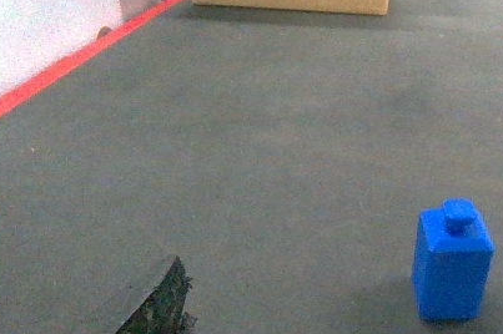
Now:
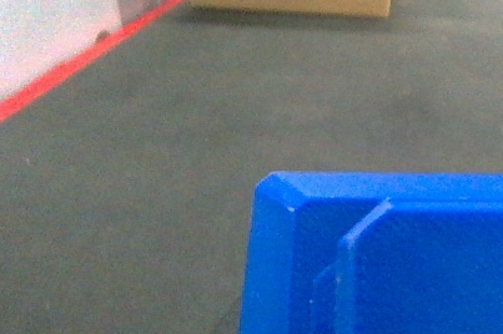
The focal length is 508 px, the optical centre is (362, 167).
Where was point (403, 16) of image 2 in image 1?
[401, 14]
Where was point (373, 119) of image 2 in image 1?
[372, 111]
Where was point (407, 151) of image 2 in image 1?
[405, 141]
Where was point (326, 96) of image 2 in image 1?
[325, 89]
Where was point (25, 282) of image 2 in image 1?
[31, 262]
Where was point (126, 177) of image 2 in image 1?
[129, 165]
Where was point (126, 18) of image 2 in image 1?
[128, 14]
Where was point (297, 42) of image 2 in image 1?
[297, 38]
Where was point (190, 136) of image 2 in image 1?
[191, 127]
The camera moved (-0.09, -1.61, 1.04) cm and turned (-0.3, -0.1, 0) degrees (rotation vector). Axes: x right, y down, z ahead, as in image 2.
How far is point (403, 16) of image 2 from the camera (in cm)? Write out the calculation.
Match in image 1: (401, 14)
Lens distortion: small
With the camera's turn undone = (401, 14) rotated by (0.3, 0.1, 0) degrees = (402, 11)
Parallax in y = 11 - 16 = -5 px, too small to triangulate
Depth by eye ≈ 117.4 cm
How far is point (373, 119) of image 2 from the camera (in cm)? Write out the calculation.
Match in image 1: (372, 111)
Lens distortion: small
With the camera's turn undone = (372, 111) rotated by (0.3, 0.1, 0) degrees = (373, 108)
Parallax in y = 108 - 119 = -11 px
Pixels from centre = 108 - 167 = -59 px
Depth = (focal length * move down - pixels from centre * move ahead) / parallax = (508 * (-1.61) - (-59) * 1.04) / (-11) = (-817.88 - (-61.36)) / (-11) = -756.52 / (-11) = 68.8 cm
